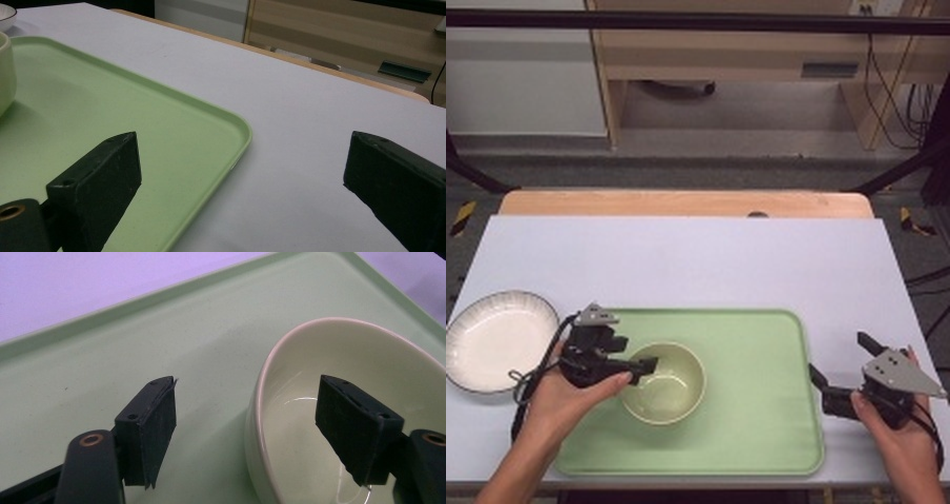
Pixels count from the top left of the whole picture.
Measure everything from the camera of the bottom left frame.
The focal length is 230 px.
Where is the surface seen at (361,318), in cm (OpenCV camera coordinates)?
(14.2, -6.1, 23.3)

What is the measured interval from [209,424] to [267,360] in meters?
0.067

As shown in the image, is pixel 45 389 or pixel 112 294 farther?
pixel 112 294

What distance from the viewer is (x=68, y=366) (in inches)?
5.38

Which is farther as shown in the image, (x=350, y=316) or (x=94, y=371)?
(x=350, y=316)

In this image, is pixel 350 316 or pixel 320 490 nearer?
pixel 320 490

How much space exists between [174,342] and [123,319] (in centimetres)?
3.9

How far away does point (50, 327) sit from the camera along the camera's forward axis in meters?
0.135

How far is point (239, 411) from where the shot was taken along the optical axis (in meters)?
0.152

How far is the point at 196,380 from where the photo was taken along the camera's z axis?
15.5 cm

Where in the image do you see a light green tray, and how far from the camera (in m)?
(158, 331), 0.164 m

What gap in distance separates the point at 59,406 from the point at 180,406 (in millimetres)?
66

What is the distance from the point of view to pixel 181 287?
0.179m

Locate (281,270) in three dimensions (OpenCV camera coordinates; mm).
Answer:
(60, -112, 235)

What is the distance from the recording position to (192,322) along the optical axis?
6.92 inches

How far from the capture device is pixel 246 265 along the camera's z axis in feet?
0.698

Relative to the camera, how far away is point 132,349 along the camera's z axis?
152 millimetres

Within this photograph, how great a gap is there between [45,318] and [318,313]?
0.221 meters

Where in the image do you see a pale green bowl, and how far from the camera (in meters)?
(293,357), 0.130 meters
